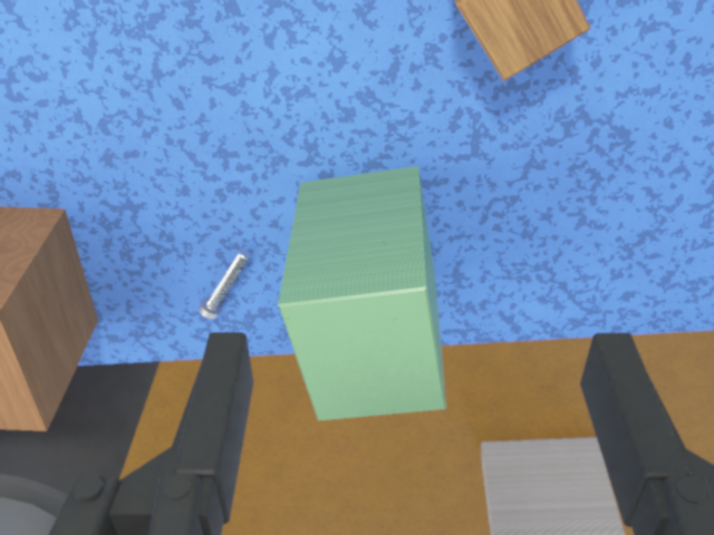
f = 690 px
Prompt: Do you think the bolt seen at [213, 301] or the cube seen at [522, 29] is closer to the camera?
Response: the cube

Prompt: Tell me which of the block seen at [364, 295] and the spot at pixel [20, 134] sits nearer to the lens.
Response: the block seen at [364, 295]

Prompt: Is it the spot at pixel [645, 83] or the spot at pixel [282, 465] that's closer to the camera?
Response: the spot at pixel [645, 83]

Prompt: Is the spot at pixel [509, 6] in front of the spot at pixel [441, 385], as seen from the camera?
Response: yes

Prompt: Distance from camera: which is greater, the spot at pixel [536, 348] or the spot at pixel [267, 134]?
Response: the spot at pixel [536, 348]

